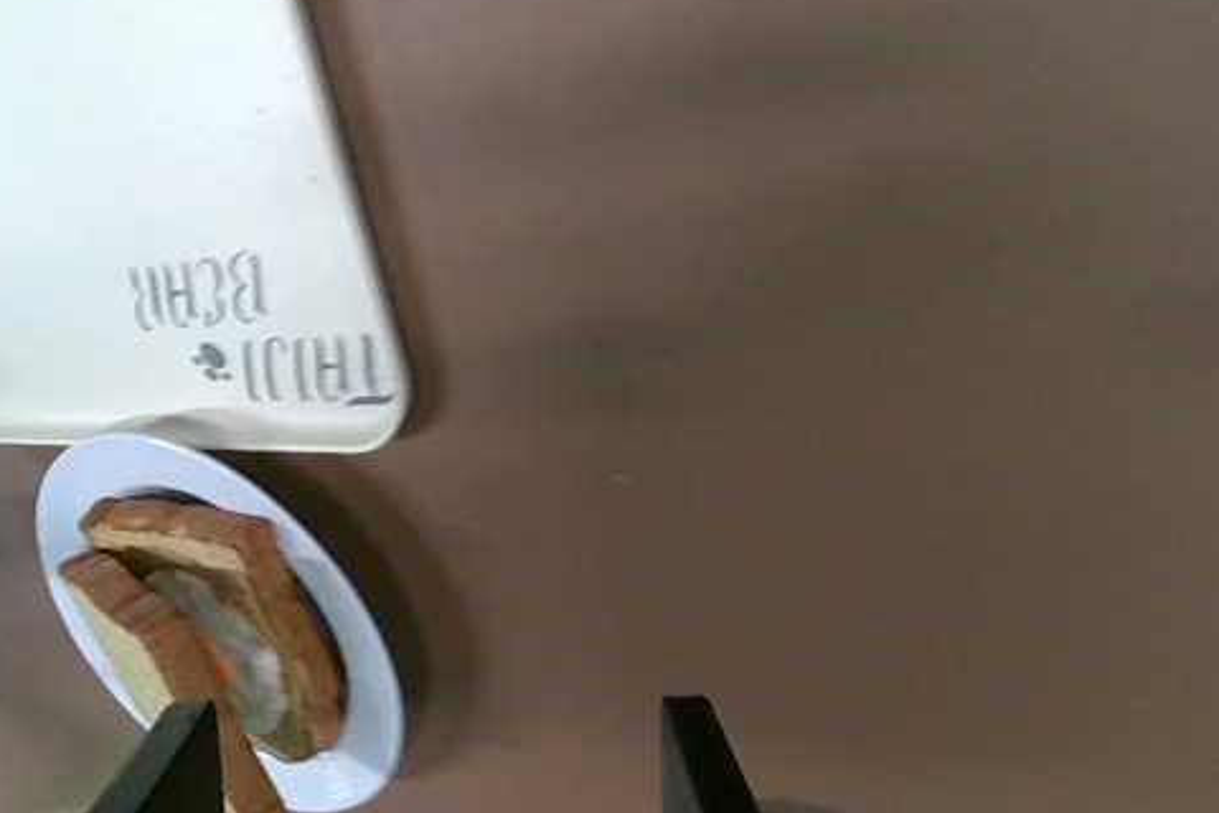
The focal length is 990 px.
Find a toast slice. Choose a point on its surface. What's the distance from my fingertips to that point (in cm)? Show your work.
Where the fingertips would meet: pixel (441, 730), depth ≈ 16.4 cm
Toast slice: pixel (191, 547), depth ≈ 42.1 cm
Ahead = object depth − fingertip depth = 42.1 − 16.4 = 25.7 cm
Right of the fingertips ≈ -12.4 cm
Down from the fingertips ≈ 1.5 cm
Distance = √(ahead² + right² + down²) = √(25.7² + (-12.4)² + 1.5²) = 28.6 cm
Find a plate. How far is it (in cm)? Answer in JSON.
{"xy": [125, 463], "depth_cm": 44.4}
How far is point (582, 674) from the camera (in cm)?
41.1
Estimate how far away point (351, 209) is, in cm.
35.7
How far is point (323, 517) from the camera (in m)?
0.44
